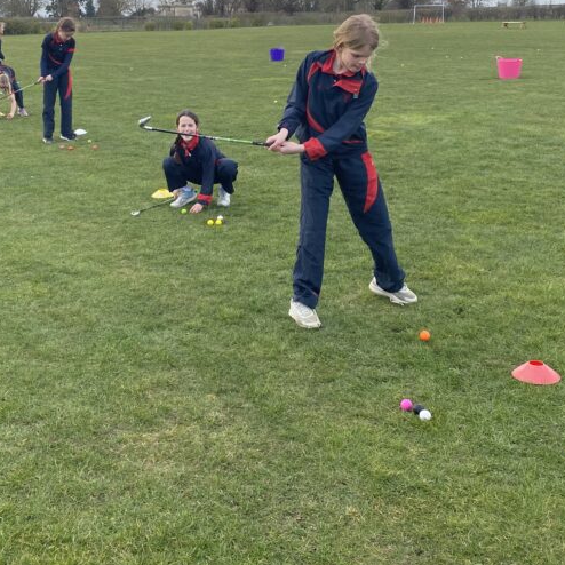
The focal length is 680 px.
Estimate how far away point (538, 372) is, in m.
4.07
